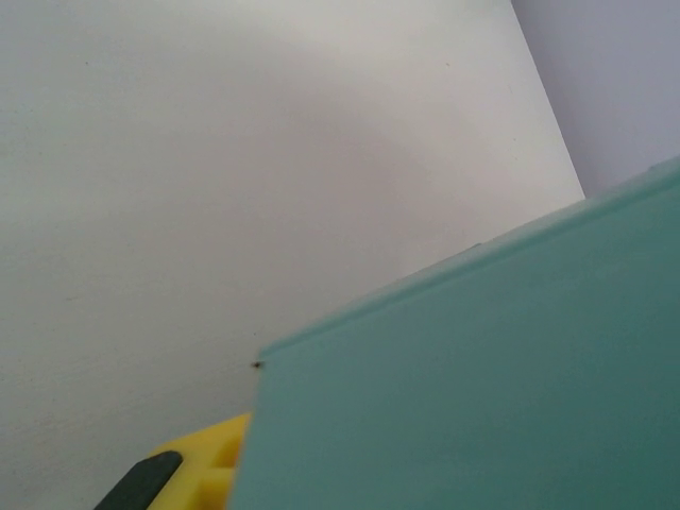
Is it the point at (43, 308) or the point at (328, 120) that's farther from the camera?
point at (328, 120)
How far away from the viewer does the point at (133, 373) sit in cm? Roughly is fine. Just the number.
14
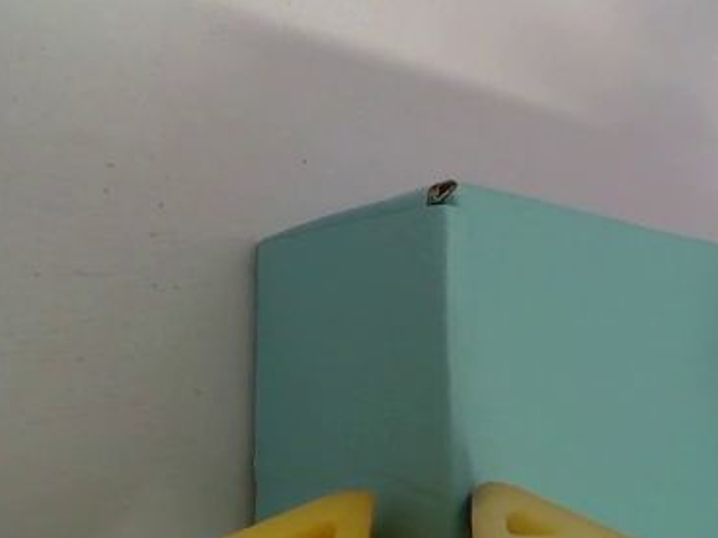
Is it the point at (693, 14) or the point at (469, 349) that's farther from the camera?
point at (693, 14)
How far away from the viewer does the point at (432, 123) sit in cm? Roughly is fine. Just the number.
16
